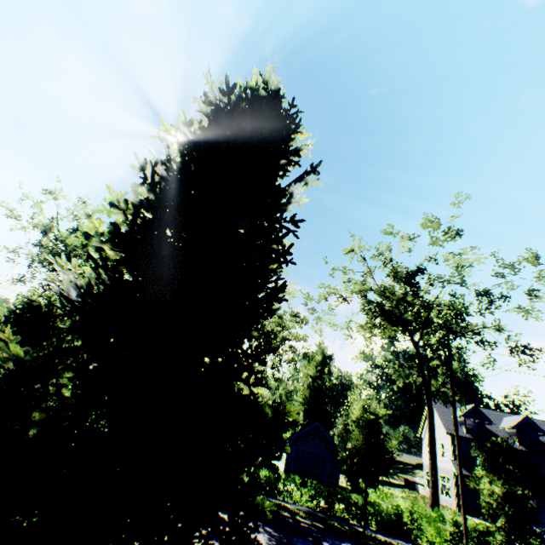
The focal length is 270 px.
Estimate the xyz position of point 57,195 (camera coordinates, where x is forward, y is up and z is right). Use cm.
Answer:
(2880, 814, -2272)

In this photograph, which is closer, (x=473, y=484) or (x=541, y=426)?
(x=473, y=484)

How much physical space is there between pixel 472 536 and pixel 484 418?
19715 millimetres

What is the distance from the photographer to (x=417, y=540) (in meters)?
16.0

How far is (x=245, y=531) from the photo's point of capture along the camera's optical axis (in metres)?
4.52

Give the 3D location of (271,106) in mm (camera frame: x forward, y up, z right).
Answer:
(9102, 5532, -43)

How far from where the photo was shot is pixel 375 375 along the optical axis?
3036 inches

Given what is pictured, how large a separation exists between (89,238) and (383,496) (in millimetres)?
22673

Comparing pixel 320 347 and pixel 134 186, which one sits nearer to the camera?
pixel 134 186

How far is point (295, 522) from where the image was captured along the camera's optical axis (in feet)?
47.6

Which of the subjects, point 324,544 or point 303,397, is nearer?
point 324,544

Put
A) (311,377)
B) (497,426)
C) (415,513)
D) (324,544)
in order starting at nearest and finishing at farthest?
1. (324,544)
2. (415,513)
3. (497,426)
4. (311,377)

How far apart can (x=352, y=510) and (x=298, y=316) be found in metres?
12.8

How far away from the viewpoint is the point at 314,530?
13.9 m

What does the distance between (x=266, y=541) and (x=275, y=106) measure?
1661 centimetres

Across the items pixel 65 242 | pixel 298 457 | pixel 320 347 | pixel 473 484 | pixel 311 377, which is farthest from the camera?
pixel 320 347

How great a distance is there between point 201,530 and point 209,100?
10.2 meters

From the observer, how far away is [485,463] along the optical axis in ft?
51.2

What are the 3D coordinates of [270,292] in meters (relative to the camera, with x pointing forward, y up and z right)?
(6.34, -0.47, -0.05)

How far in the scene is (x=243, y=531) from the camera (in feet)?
14.8

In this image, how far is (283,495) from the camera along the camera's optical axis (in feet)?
61.7

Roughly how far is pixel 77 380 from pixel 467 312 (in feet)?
85.0

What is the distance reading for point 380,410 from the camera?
16.7 meters
